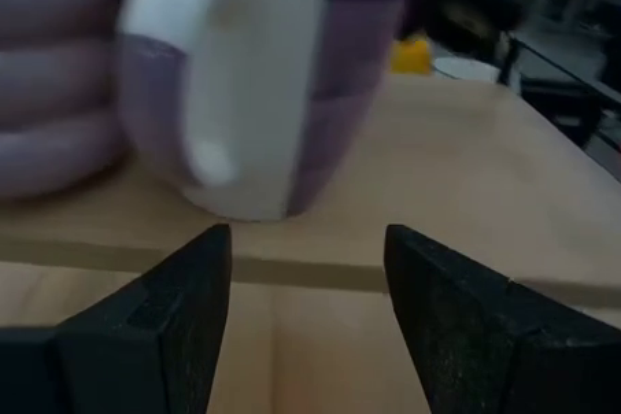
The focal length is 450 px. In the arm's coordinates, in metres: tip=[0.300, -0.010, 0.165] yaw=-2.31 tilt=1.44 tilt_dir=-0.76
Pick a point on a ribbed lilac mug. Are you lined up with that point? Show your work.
Ribbed lilac mug: pixel (262, 10)
Going straight down, the gripper lands at: (303, 324)
Gap right in the image ≈ -0.019 m
Gap up in the image ≈ 0.022 m
Image right, in the arm's axes = (cos(yaw), sin(yaw)) = (cos(-2.31), sin(-2.31)) = (-0.674, -0.739)
Image up, in the arm's axes = (-sin(yaw), cos(yaw)) = (0.739, -0.674)
Move = gap right * image right + gap up * image up = -0.019 * (-0.674, -0.739) + 0.022 * (0.739, -0.674) = (0.029, -0.001) m
Goal = tip + move = (0.300, -0.010) + (0.029, -0.001) = (0.329, -0.011) m
Distance to move = sqrt(0.029^2 + (-0.001)^2) = 0.029 m
Lined up (within 0.02 m)? 0.029 >= 0.02, so no
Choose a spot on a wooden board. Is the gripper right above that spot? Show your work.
Wooden board: pixel (462, 169)
Going straight down, the gripper lands at: (303, 324)
Gap right in the image ≈ 0.079 m
Gap up in the image ≈ 0.095 m
Image right, in the arm's axes = (cos(yaw), sin(yaw)) = (cos(-2.31), sin(-2.31)) = (-0.674, -0.739)
Image up, in the arm's axes = (-sin(yaw), cos(yaw)) = (0.739, -0.674)
Move = gap right * image right + gap up * image up = 0.079 * (-0.674, -0.739) + 0.095 * (0.739, -0.674) = (0.017, -0.122) m
Goal = tip + move = (0.300, -0.010) + (0.017, -0.122) = (0.317, -0.132) m
Distance to move = sqrt(0.017^2 + (-0.122)^2) = 0.123 m
Lined up (within 0.02 m)? 0.123 >= 0.02, so no
